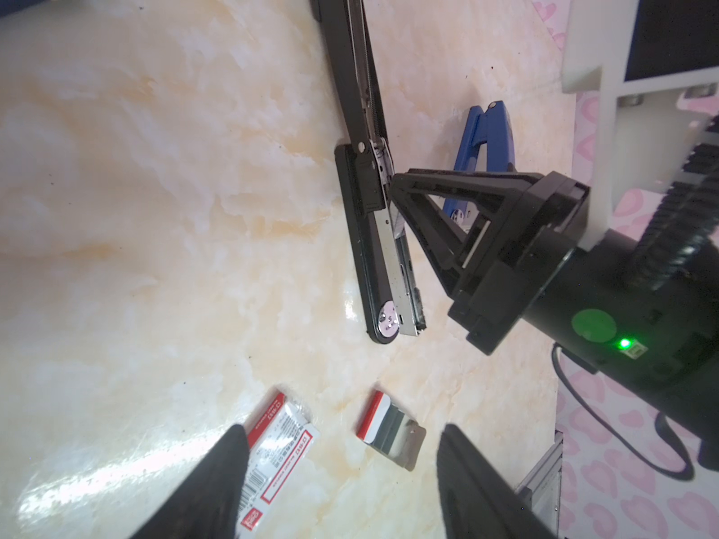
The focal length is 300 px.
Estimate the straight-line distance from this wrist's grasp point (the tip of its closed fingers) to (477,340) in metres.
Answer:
0.088

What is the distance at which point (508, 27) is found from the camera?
0.409 m

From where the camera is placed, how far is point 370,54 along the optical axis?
0.201m

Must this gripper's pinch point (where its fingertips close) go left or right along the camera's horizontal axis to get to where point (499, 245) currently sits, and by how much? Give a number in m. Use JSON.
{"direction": "right", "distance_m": 0.074}

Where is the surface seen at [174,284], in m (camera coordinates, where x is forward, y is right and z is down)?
(0.150, -0.095, 0.007)

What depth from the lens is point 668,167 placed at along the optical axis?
12.2 centimetres

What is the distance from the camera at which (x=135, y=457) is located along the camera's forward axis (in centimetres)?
14.1

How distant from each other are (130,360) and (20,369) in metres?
0.037

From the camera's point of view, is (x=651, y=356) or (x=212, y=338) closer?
(x=651, y=356)

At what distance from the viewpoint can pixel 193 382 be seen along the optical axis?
0.520 ft

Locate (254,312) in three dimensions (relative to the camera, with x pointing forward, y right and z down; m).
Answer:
(0.181, -0.064, 0.024)

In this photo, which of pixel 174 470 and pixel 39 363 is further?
pixel 174 470

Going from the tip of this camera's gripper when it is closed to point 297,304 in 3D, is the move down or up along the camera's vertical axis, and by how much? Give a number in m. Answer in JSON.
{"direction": "up", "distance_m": 0.028}

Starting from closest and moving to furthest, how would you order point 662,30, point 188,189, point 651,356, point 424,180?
point 662,30 → point 651,356 → point 188,189 → point 424,180

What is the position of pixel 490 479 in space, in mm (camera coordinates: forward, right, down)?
(71, 30, 45)

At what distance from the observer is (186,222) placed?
0.499 feet

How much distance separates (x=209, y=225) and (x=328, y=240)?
0.270 feet

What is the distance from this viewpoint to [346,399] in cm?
23.8

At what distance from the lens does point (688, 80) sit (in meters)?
0.103

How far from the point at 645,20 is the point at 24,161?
9.01 inches

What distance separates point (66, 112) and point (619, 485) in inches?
37.65

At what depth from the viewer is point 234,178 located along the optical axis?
0.168 m

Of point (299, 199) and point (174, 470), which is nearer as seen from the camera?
point (174, 470)

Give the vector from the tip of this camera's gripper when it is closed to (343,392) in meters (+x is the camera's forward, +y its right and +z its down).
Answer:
(0.141, -0.006, 0.039)

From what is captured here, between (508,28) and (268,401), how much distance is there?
50.5 cm

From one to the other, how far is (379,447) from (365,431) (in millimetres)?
24

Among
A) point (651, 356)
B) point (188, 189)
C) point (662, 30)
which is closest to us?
point (662, 30)
